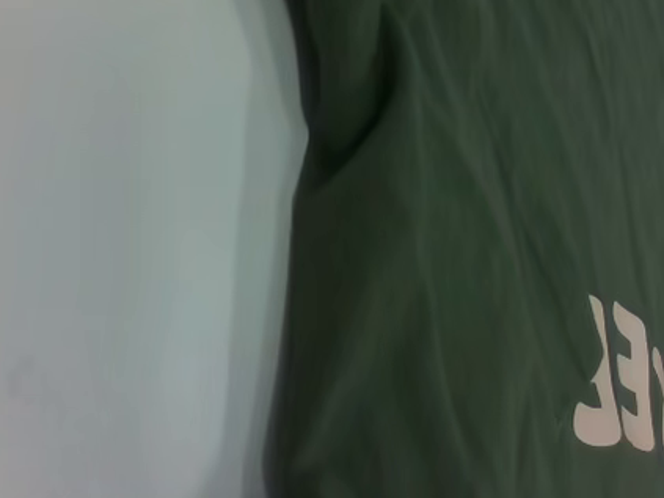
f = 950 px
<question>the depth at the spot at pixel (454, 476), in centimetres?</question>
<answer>approx. 19.6 centimetres</answer>
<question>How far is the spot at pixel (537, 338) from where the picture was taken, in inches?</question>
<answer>approx. 11.8 inches</answer>
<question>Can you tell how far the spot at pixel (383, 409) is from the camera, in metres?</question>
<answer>approx. 0.193 metres</answer>
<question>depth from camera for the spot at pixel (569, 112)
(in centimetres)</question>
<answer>approx. 36.3 centimetres</answer>
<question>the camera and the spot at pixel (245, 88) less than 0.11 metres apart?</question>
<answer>nope</answer>
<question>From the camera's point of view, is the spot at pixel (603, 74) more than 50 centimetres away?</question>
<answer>nope</answer>
